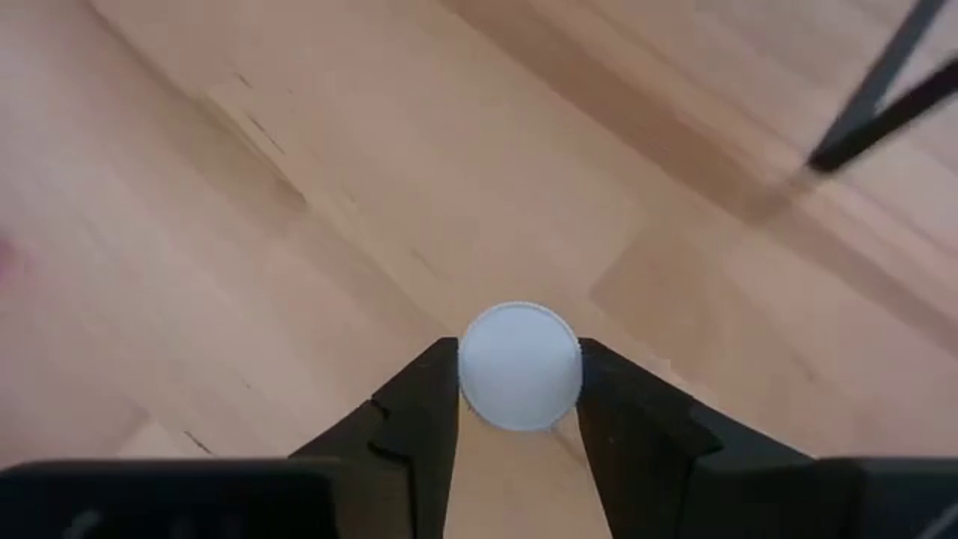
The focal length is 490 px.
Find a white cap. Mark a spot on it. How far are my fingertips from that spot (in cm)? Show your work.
Where the fingertips would meet: at (523, 354), depth ≈ 10.9 cm
White cap: at (520, 354), depth ≈ 10.0 cm
Ahead = object depth - fingertip depth = 10.0 - 10.9 = -0.9 cm
Right of the fingertips ≈ -0.1 cm
Down from the fingertips ≈ -0.2 cm
Total distance = √(ahead² + right² + down²) = √((-0.9)² + (-0.1)² + (-0.2)²) = 0.9 cm
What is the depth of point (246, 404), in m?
0.172
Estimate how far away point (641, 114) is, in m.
0.215
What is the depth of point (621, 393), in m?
0.078
